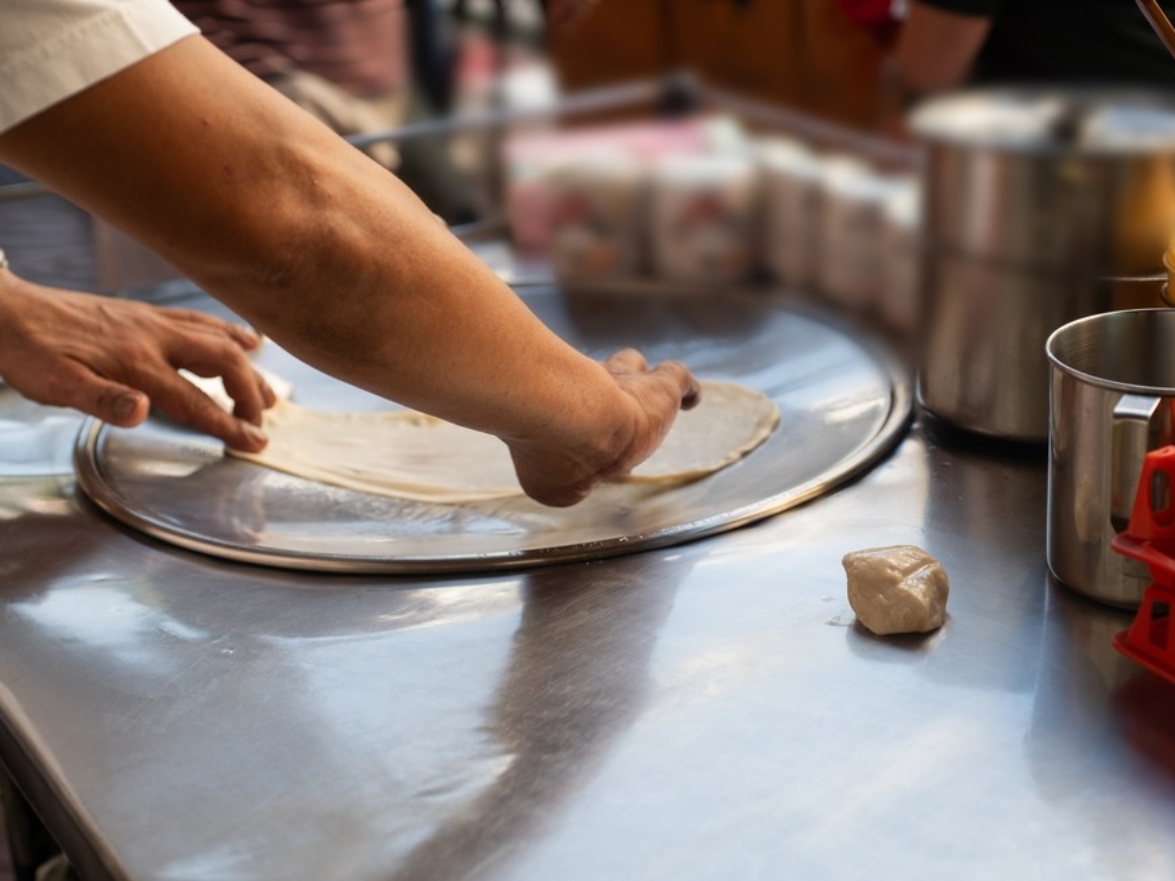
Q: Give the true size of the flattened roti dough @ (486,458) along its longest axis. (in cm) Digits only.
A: 30.4
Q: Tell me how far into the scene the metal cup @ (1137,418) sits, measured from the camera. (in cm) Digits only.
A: 93.4
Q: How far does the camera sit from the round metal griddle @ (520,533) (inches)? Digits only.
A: 44.2
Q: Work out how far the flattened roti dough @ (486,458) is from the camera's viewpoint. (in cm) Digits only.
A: 123.8
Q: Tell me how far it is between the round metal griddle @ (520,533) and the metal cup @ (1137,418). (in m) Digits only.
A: 0.342
